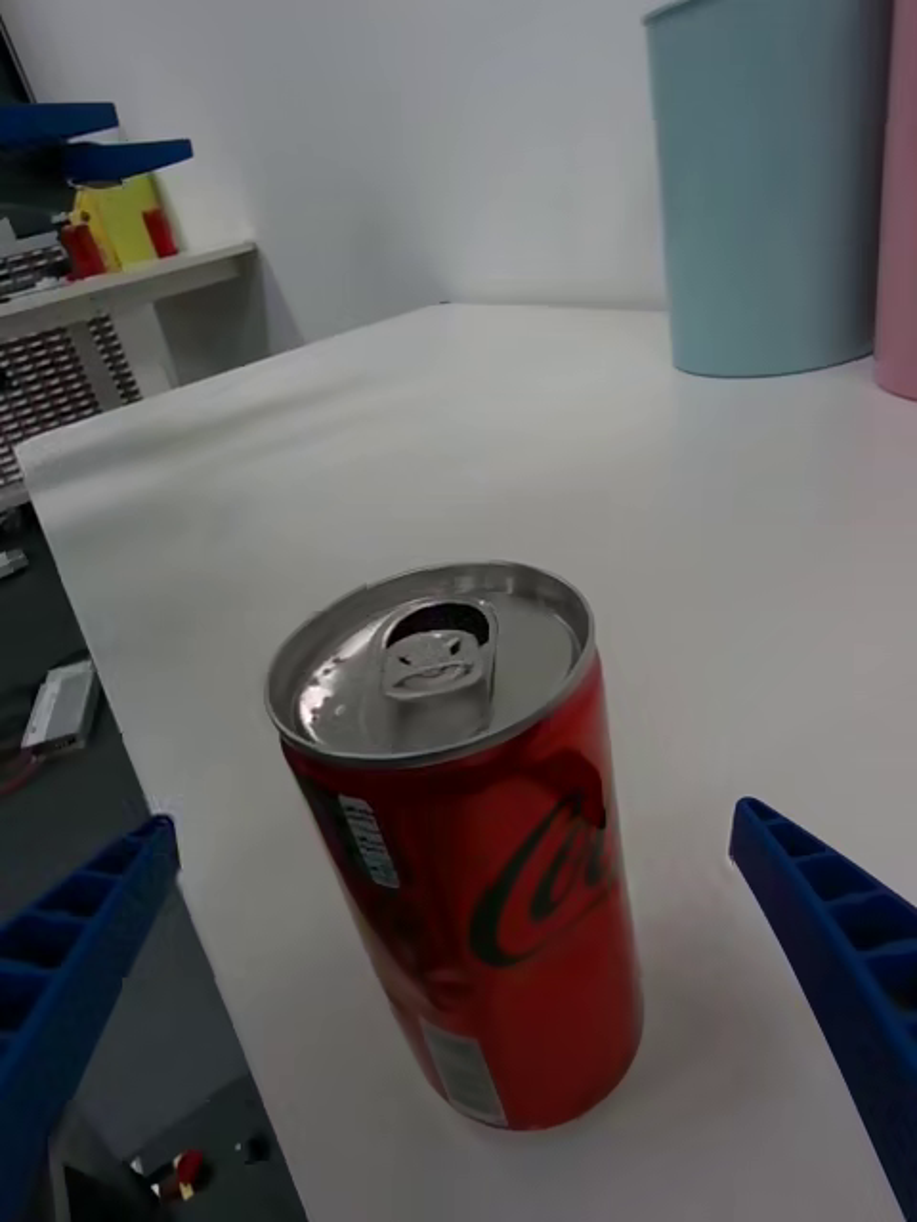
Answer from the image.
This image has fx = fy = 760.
Is the can's width under 10cm? Answer in JSON. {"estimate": true}
Let me know the length of the can. Answer in centimeters. Answer in JSON. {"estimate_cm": 10.9}
Work out how far the can is from the camera's viewpoint. Answer in centimeters. Answer in JSON. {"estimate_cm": 10.4}
